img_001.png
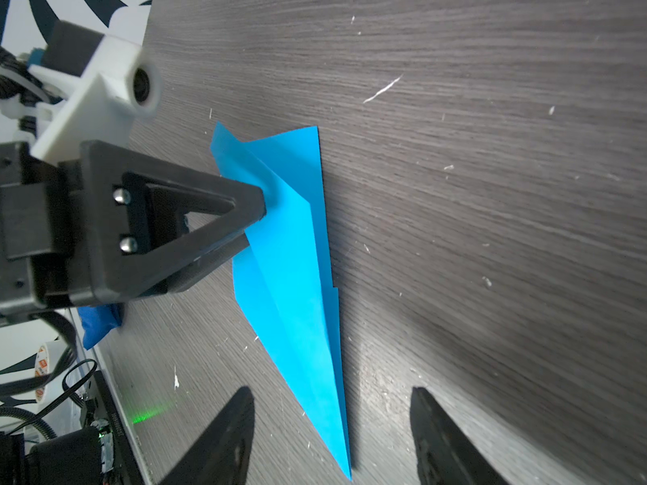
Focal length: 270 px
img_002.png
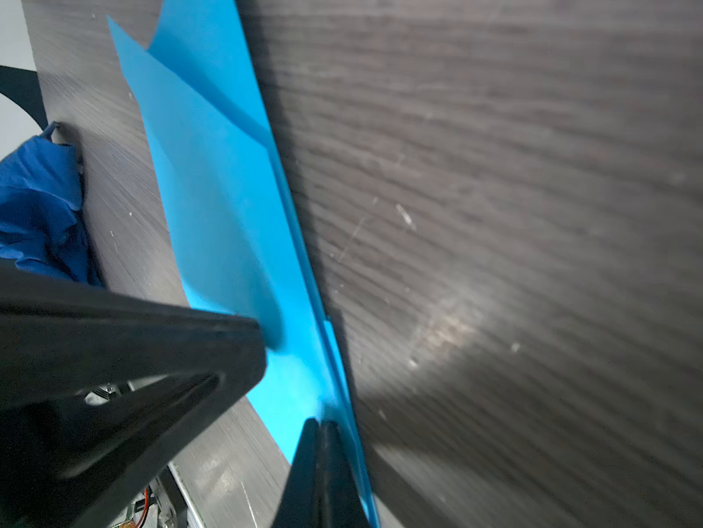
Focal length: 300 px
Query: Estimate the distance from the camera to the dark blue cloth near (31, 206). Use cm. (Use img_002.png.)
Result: Approximately 25.4 cm
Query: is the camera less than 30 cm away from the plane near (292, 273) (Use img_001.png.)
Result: Yes
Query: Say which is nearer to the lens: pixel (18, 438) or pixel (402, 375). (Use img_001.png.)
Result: Pixel (402, 375)
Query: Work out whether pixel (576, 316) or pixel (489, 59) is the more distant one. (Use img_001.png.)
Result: Pixel (489, 59)
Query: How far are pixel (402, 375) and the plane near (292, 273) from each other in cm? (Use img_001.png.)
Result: Approximately 7.8 cm
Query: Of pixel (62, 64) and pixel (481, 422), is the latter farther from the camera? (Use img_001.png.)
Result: No
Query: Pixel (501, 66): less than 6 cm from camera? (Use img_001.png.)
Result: No
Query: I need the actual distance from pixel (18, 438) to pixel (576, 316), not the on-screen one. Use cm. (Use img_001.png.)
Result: Approximately 45.2 cm
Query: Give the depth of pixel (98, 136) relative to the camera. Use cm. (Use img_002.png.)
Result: Approximately 19.4 cm
